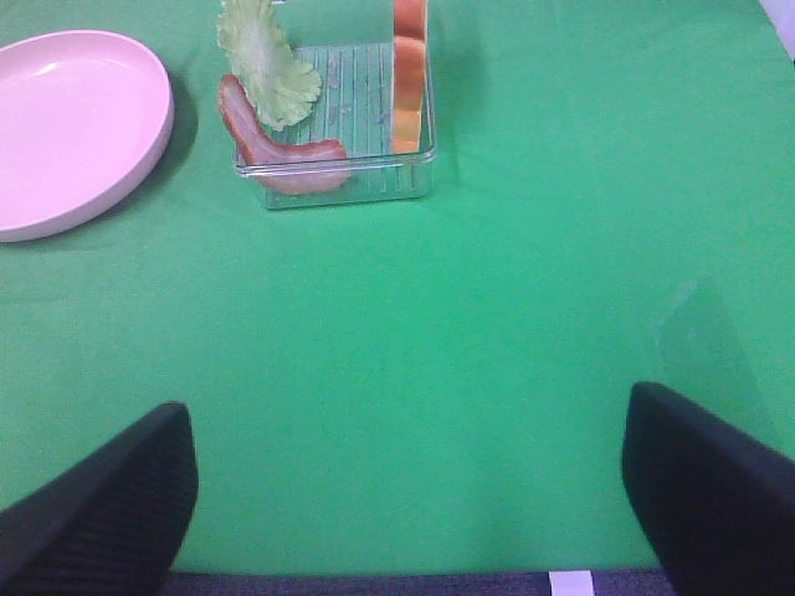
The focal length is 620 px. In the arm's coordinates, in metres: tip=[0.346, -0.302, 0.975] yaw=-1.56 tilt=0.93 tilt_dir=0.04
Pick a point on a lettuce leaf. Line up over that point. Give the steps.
Lettuce leaf: at (282, 83)
Going straight down, the gripper lands at: (403, 581)
Offset right in the picture ~ -0.089 m
Offset up in the picture ~ 0.349 m
Picture right, in the arm's axes = (cos(yaw), sin(yaw)) = (cos(-1.56), sin(-1.56)) = (0.011, -1.000)
Picture up, in the arm's axes = (-sin(yaw), cos(yaw)) = (1.000, 0.011)
Move = offset right * picture right + offset up * picture up = -0.089 * (0.011, -1.000) + 0.349 * (1.000, 0.011) = (0.348, 0.093) m
New position = tip + move = (0.346, -0.302) + (0.348, 0.093) = (0.694, -0.209) m
Distance to move = sqrt(0.348**2 + 0.093**2) = 0.360 m
Already lined up (within 0.02 m)? 0.360 >= 0.02, so no
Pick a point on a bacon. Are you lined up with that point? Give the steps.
Bacon: at (257, 148)
Going straight down, the gripper lands at: (403, 581)
Offset right in the picture ~ -0.095 m
Offset up in the picture ~ 0.261 m
Picture right, in the arm's axes = (cos(yaw), sin(yaw)) = (cos(-1.56), sin(-1.56)) = (0.011, -1.000)
Picture up, in the arm's axes = (-sin(yaw), cos(yaw)) = (1.000, 0.011)
Move = offset right * picture right + offset up * picture up = -0.095 * (0.011, -1.000) + 0.261 * (1.000, 0.011) = (0.260, 0.098) m
New position = tip + move = (0.346, -0.302) + (0.260, 0.098) = (0.606, -0.204) m
Distance to move = sqrt(0.260**2 + 0.098**2) = 0.278 m
Lined up (within 0.02 m)? 0.278 >= 0.02, so no
